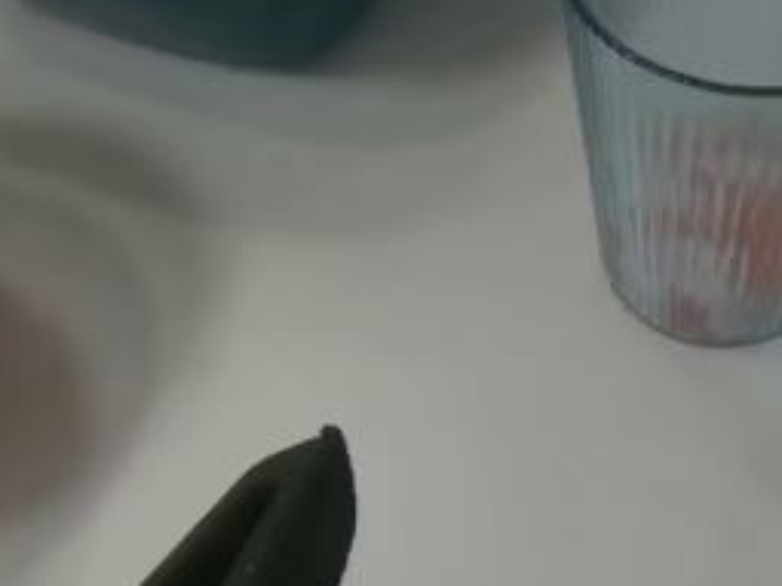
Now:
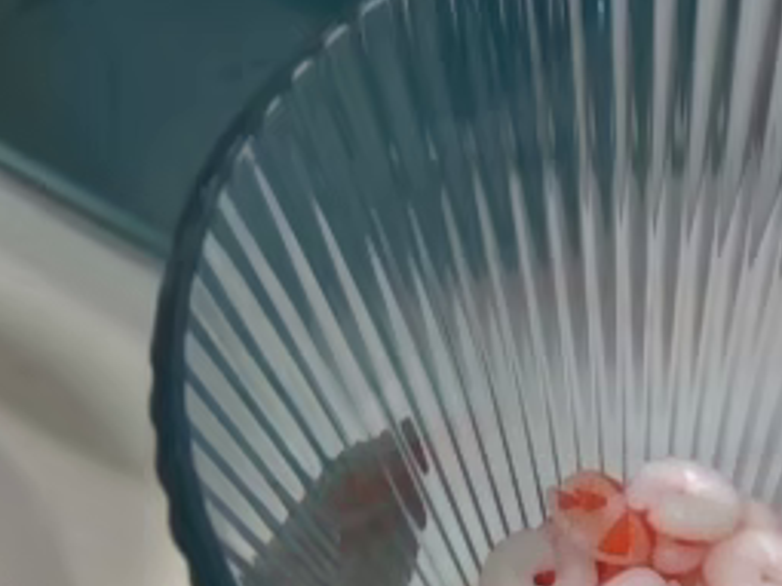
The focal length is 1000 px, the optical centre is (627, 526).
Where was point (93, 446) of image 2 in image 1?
[177, 206]
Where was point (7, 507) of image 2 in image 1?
[103, 259]
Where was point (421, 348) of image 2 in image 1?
out of view
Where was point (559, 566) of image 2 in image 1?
out of view
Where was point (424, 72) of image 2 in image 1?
out of view
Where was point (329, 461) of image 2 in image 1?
out of view
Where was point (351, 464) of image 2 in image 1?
out of view
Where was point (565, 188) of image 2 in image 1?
out of view
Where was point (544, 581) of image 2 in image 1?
out of view
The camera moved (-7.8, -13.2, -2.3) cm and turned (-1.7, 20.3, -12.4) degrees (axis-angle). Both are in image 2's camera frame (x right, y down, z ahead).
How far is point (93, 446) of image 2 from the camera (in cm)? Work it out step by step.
In image 1: (177, 206)
Lens distortion: small
Corrected for the turn = (177, 206) rotated by (1.7, -20.3, 12.4) degrees = (-245, -75)
Parallax in y = -75 - 446 = -521 px
Pixels from centre = -75 - 526 = -601 px
Depth = (focal length × move down - pixels from centre × move ahead) / parallax = (1000 × (-13.2) - (-601) × (-2.3)) / (-521) = (-13200 - 1382.3) / (-521) = -14582.3 / (-521) = 28.0 cm
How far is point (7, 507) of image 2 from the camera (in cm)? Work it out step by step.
In image 1: (103, 259)
Lens distortion: small
Corrected for the turn = (103, 259) rotated by (1.7, -20.3, 12.4) degrees = (-379, -48)
Parallax in y = -48 - 507 = -555 px
Pixels from centre = -48 - 526 = -574 px
Depth = (focal length × move down - pixels from centre × move ahead) / parallax = (1000 × (-13.2) - (-574) × (-2.3)) / (-555) = (-13200 - 1320.2) / (-555) = -14520.2 / (-555) = 26.2 cm
